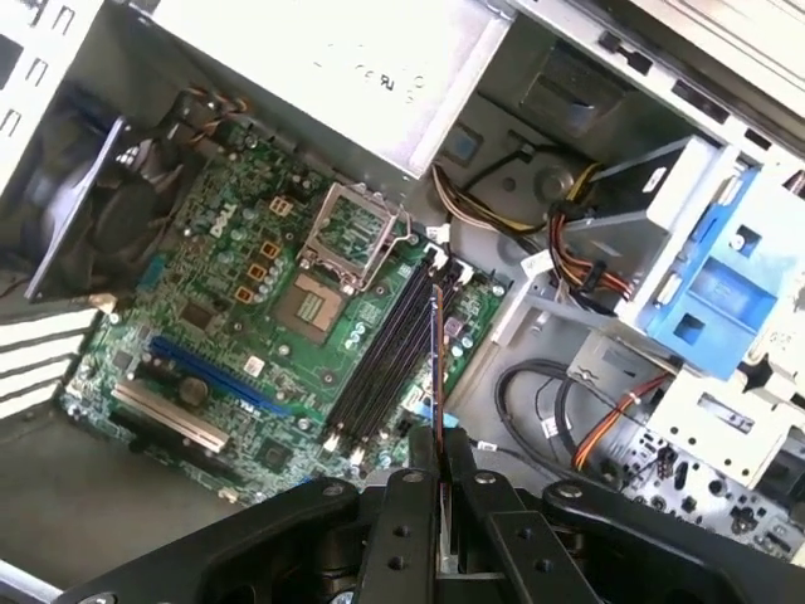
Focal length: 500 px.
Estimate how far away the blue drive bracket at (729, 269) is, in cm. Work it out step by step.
Actual size ≈ 4.4 cm
Endpoints: (687, 242), (776, 299)
Apparent size = √((776 - 687)² + (299 - 242)²) = 106 px
Distance = focal length · actual size / apparent size = 500 · 4.4 / 106 = 20.8 cm
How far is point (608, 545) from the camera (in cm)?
9.6
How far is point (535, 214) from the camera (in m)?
0.37
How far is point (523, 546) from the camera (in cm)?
8.4
